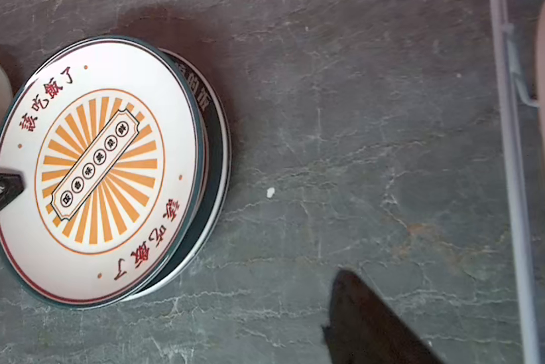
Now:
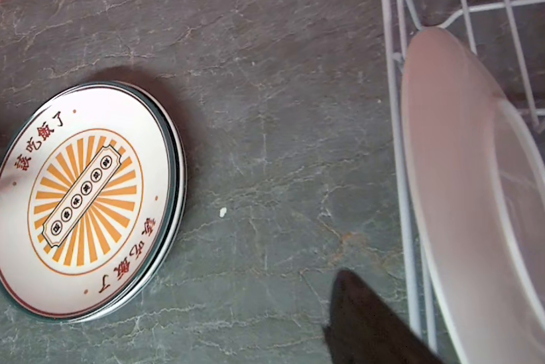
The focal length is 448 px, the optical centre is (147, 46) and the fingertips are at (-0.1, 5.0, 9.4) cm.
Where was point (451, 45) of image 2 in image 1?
out of view
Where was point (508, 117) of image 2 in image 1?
out of view
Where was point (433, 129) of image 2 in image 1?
out of view
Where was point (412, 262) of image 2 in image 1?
[523, 264]
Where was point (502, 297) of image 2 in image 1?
out of view
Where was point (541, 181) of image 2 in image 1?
out of view
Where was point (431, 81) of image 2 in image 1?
out of view
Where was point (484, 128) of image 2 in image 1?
out of view
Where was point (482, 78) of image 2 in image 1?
out of view
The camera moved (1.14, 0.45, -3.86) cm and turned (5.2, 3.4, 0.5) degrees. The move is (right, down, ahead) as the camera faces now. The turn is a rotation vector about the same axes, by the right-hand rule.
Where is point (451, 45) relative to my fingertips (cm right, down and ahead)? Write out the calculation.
In image 1: out of view, so can't triangulate
Estimated depth: about 22.4 cm
Right of the camera = (x - centre x) * depth / focal length = (451 - 147) * 22.4 / 448 = 15.2 cm
Down from the camera = (y - centre y) * depth / focal length = (45 - 46) * 22.4 / 448 = 0.0 cm
Offset = (right, down, depth) - fingertips = (15.2, 0.0, 22.4) - (-0.1, 5.0, 9.4) = (15.3, -5.0, 13.0) cm
Is that point where the fingertips would close? no
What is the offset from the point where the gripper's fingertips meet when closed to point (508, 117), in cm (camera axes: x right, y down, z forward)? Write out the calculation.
In image 1: out of view, so can't triangulate
Estimated depth: about 22.7 cm
Right of the camera: about 18.4 cm
Down from the camera: about 3.4 cm
Offset = (right, down, depth) - fingertips = (18.4, 3.4, 22.7) - (-0.1, 5.0, 9.4) = (18.5, -1.6, 13.3) cm
Is that point where the fingertips would close? no
